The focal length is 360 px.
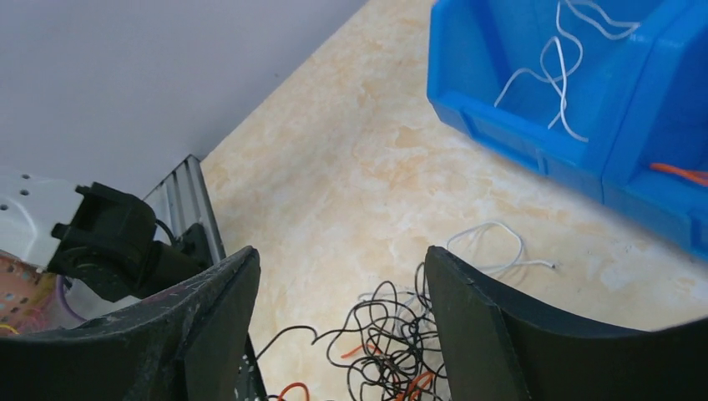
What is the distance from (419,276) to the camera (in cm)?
27.9

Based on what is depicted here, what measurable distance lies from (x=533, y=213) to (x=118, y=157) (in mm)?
636

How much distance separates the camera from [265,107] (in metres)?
0.595

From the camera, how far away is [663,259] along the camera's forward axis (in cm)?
20.1

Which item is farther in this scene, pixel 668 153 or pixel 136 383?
pixel 668 153

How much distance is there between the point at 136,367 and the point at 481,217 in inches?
9.98

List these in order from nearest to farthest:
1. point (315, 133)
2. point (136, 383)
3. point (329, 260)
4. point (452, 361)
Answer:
point (136, 383)
point (452, 361)
point (329, 260)
point (315, 133)

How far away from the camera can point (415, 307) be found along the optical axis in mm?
267

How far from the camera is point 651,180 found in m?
0.172

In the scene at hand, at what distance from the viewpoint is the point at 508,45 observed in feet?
0.963

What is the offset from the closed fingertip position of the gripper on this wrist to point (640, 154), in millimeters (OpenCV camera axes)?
(140, -44, 20)

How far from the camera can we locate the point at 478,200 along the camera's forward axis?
0.937 ft

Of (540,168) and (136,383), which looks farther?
(540,168)

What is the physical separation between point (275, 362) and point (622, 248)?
272mm

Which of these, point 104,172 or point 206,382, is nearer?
point 206,382

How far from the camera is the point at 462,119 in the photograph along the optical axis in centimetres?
27.8

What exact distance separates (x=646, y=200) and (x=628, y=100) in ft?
0.162

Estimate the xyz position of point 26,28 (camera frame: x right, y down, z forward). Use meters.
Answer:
(-0.435, -0.231, 0.474)

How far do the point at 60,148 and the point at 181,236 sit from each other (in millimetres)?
267

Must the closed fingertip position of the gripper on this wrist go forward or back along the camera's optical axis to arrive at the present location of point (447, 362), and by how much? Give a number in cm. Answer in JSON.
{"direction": "back", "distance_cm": 2.6}

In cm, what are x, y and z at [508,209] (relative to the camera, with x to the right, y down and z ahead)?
(11.5, 0.5, 26.8)

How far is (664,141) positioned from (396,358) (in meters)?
0.201

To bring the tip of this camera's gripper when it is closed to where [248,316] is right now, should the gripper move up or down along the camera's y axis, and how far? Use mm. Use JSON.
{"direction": "down", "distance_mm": 22}

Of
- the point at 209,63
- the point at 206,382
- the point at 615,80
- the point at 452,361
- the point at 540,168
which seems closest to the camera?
the point at 206,382

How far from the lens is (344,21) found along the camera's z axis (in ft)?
2.120

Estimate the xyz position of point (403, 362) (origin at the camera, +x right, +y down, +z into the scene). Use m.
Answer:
(0.034, 0.111, 0.249)

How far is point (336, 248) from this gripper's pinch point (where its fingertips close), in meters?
0.195
